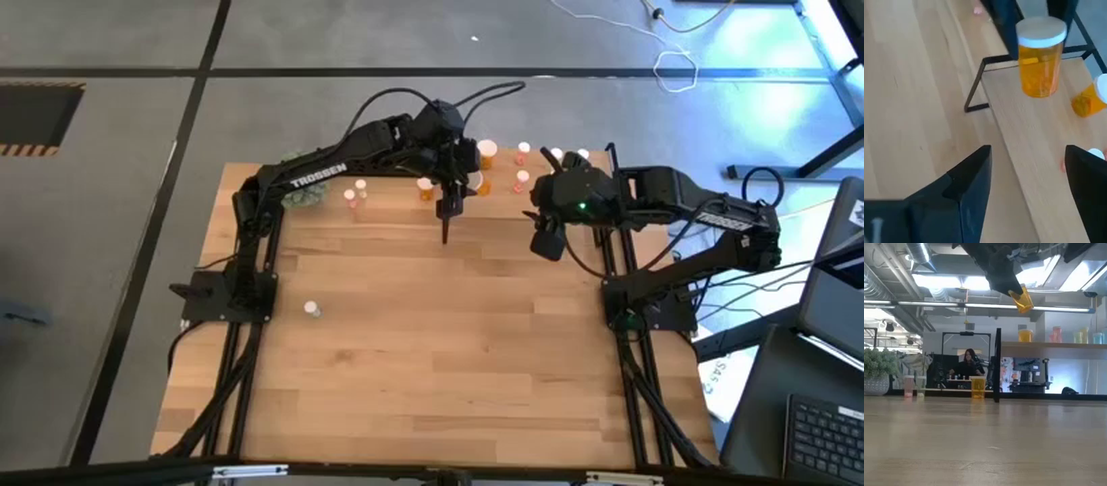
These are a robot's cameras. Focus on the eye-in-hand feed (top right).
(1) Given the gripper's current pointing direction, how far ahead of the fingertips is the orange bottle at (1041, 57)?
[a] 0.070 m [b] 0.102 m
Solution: b
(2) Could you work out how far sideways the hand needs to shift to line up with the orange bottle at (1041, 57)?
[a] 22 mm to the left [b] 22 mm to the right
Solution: b
